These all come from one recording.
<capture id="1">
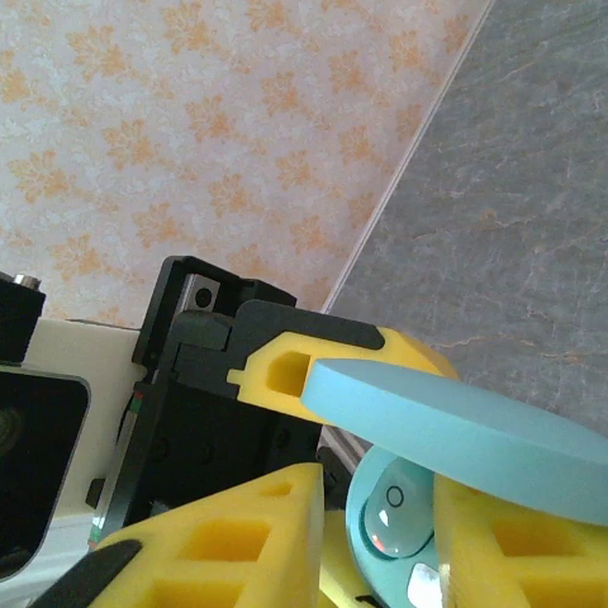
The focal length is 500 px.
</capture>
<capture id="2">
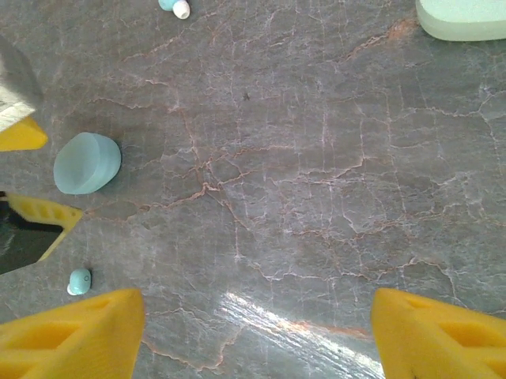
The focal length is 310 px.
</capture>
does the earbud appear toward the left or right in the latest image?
left
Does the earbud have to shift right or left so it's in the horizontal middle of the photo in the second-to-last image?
left
